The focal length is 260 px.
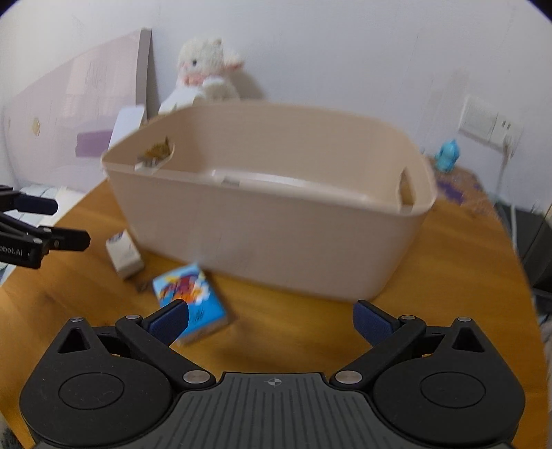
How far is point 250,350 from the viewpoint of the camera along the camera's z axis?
0.20 metres

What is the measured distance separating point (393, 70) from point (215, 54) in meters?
0.37

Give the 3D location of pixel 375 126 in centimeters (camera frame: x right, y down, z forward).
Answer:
(12.3, -14.1, 27.6)

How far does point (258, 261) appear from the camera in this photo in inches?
8.01

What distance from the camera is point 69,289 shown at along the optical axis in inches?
8.87

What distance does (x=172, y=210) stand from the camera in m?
0.19

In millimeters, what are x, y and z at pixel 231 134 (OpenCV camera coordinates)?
(-62, -151, 338)

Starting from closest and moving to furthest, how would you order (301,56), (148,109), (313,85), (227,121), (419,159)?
1. (419,159)
2. (227,121)
3. (301,56)
4. (313,85)
5. (148,109)

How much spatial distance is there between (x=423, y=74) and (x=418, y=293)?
1.491ft

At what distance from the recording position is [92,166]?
704mm

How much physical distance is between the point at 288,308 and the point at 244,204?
0.11 m

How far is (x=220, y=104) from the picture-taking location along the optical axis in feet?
1.02

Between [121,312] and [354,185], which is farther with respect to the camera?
[354,185]

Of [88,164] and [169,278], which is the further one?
[88,164]

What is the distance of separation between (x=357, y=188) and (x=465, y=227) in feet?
0.62

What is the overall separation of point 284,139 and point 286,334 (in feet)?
0.80

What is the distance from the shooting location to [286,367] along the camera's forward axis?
187mm

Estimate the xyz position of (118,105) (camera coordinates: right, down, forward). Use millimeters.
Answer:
(-438, -382, 546)

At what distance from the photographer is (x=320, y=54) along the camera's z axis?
1.418 ft

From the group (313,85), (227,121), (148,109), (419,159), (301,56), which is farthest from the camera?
(148,109)

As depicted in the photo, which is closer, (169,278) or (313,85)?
(169,278)

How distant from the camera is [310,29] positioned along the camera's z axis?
39.7 centimetres

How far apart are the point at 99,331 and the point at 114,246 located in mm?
220
